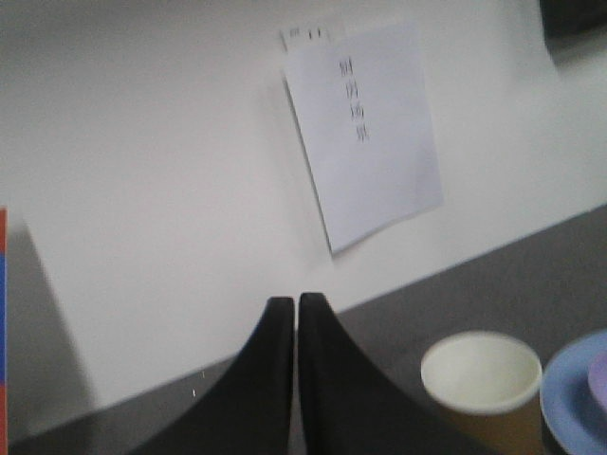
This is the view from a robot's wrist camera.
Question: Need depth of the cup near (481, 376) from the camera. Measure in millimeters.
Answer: 405

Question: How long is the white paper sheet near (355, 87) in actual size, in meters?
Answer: 0.272

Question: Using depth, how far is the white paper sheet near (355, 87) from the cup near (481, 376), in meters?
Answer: 0.402

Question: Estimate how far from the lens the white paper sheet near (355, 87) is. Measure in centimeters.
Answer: 64.9

